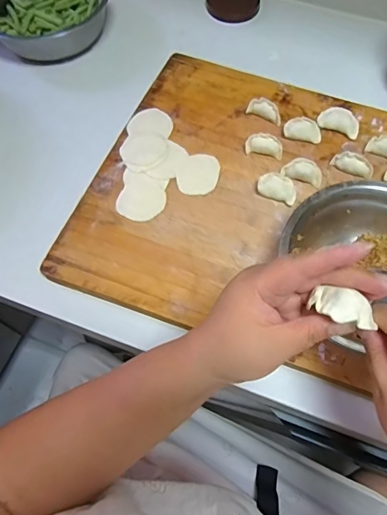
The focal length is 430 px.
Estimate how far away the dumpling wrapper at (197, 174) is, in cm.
50.7
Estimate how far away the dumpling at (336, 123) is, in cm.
53.4
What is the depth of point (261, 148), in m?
0.50
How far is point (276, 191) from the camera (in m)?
0.48
